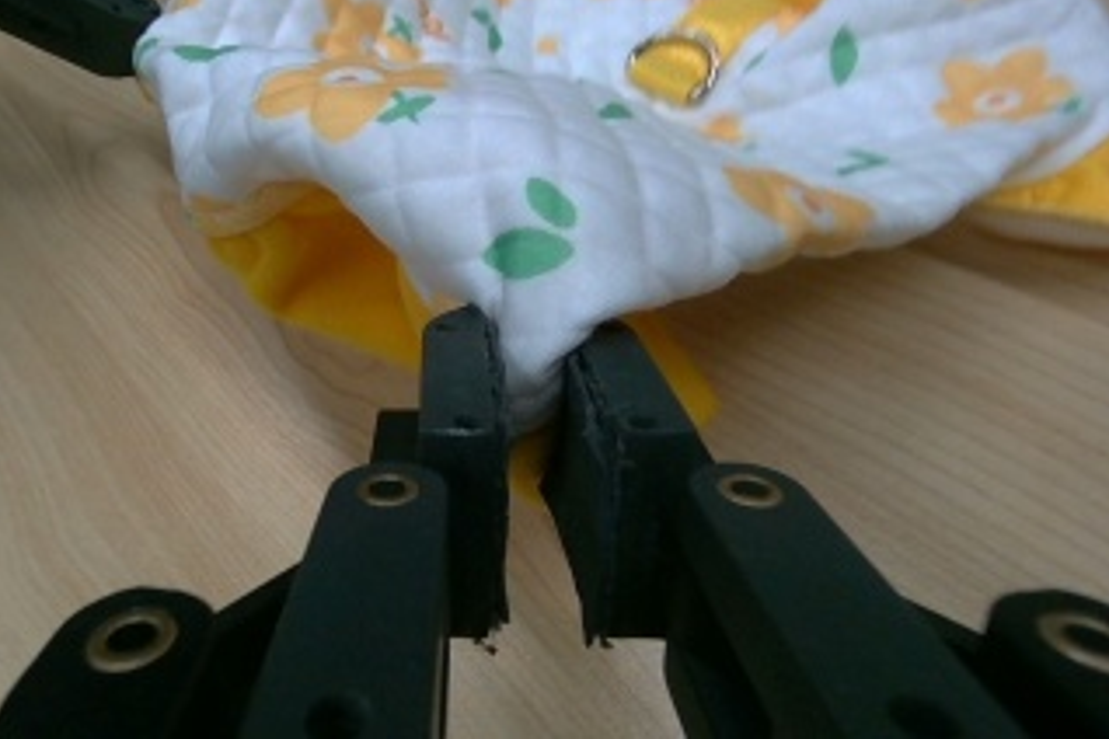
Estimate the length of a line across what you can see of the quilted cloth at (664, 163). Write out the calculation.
Physical span ≈ 19.5 cm
Edge pixels: (176, 163), (1072, 163)
Apparent span = 1072 - 176 = 896 px
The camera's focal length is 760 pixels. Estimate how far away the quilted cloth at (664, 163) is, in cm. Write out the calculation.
Depth = focal length · physical span / apparent span = 760 · 19.5 / 896 = 16.5 cm
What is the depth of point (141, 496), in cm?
17.2
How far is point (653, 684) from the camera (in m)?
0.131
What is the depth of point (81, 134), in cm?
26.2
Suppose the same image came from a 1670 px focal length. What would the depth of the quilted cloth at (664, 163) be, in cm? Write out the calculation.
Depth = focal length · physical span / apparent span = 1670 · 19.5 / 896 = 36.3 cm
